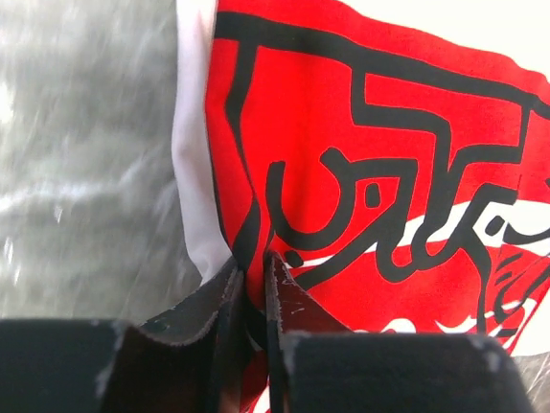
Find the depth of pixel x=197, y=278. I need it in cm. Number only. 15.6
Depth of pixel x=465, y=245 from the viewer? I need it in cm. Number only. 18.4
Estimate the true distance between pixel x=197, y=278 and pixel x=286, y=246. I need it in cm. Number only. 4.1
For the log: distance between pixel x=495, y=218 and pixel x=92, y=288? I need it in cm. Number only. 18.8
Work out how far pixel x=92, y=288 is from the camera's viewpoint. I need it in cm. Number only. 13.6
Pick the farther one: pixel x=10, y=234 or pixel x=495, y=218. pixel x=495, y=218
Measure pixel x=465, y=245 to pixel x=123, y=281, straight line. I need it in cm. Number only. 15.7
